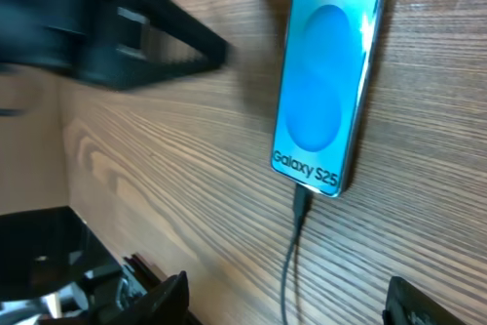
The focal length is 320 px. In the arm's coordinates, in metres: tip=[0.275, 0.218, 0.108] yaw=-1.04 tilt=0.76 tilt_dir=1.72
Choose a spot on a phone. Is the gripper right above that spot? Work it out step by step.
Phone: at (332, 24)
Going straight down, the gripper lands at: (424, 208)
Offset right in the image ≈ -0.060 m
Offset up in the image ≈ 0.109 m
Image right, in the arm's axes = (cos(yaw), sin(yaw)) = (cos(-1.04), sin(-1.04)) = (0.506, -0.862)
Image up, in the arm's axes = (-sin(yaw), cos(yaw)) = (0.862, 0.506)
Move = offset right · image right + offset up · image up = -0.060 · (0.506, -0.862) + 0.109 · (0.862, 0.506) = (0.064, 0.107) m
New position = tip + move = (0.275, 0.218) + (0.064, 0.107) = (0.339, 0.325) m
Distance to move = √(0.064² + 0.107²) = 0.125 m
Lined up (within 0.02 m)? 0.125 ≥ 0.02, so no
